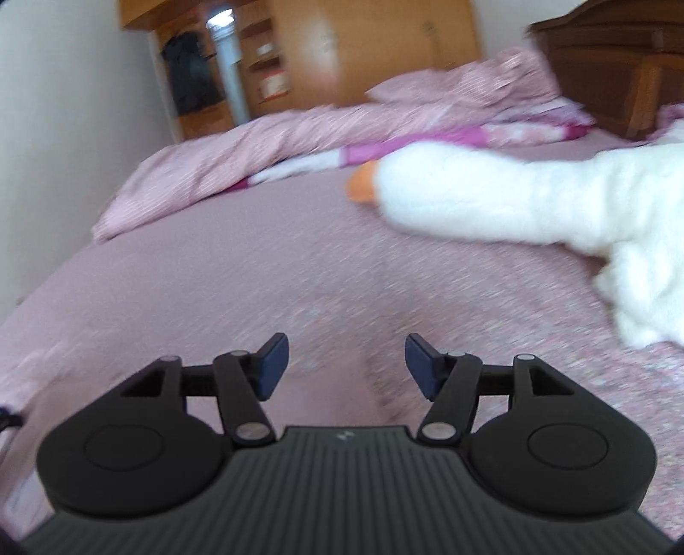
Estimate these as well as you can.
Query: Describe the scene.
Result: A bedroom is seen from just above a bed with a pinkish, patterned cover. A white plush goose with an orange beak lies on the right, and rumpled pink bedding is bunched along the far side. Behind the bed are wooden cabinets with shelves, and a black gripper is at the bottom of the view.
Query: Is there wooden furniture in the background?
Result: Yes, there are wooden cabinets behind the bed.
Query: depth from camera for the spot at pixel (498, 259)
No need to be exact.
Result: 356 mm
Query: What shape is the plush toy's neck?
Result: Long and tube-like
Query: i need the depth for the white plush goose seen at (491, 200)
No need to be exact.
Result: 332 mm
